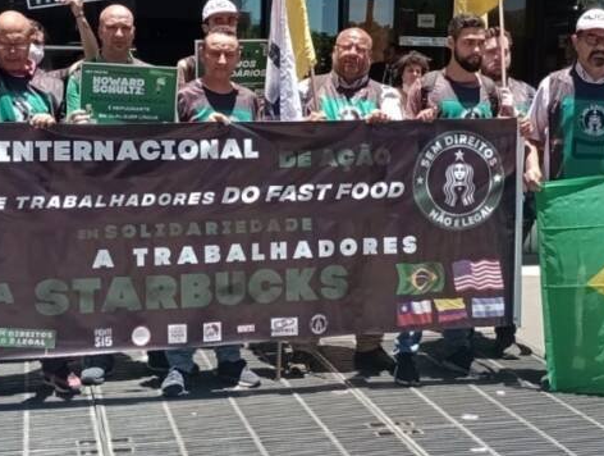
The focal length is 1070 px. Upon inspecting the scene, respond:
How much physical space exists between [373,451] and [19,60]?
2605 mm

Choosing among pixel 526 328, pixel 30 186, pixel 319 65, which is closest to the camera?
pixel 30 186

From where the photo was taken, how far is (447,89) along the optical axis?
6.00 meters

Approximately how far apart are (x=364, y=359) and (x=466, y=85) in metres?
1.68

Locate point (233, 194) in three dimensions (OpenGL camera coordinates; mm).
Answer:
(-352, 177, -5507)

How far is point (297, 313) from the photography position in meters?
5.64

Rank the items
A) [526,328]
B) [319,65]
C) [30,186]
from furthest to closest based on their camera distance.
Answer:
[319,65]
[526,328]
[30,186]

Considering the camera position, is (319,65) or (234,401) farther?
(319,65)

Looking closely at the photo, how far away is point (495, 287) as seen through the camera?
5908mm

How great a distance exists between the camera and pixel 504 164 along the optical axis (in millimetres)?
5848

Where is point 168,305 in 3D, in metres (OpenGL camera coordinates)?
(-0.68, -0.39, -5.48)

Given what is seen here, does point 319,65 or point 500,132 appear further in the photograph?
point 319,65

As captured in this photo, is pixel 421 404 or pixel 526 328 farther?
pixel 526 328

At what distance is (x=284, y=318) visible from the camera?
5615 millimetres

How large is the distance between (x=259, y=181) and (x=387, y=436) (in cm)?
144

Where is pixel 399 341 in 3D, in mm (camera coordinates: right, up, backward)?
(543, -623, -5960)

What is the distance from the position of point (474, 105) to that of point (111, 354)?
2.41 metres

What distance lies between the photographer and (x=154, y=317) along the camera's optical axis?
5471 millimetres

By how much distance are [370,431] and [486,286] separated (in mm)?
1203

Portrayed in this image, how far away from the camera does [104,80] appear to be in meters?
5.33

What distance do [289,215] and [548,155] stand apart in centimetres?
151

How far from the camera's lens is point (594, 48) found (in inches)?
223

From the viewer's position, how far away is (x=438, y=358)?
6.42m
